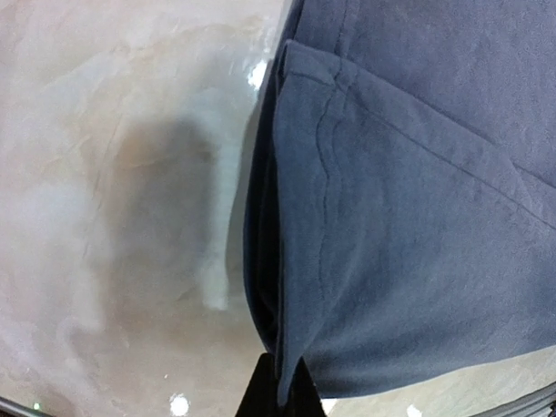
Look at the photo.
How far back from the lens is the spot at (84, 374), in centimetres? The camera is 12.3 centimetres from the spot at (84, 374).
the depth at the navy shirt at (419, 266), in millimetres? Looks like 150 millimetres.
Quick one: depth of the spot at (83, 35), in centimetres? 8.8 centimetres from the camera.
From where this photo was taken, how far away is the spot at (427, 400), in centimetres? I'd estimate 18.1 centimetres.
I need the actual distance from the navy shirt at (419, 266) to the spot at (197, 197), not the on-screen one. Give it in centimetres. Around 11.5 centimetres.
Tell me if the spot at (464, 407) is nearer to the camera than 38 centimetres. Yep
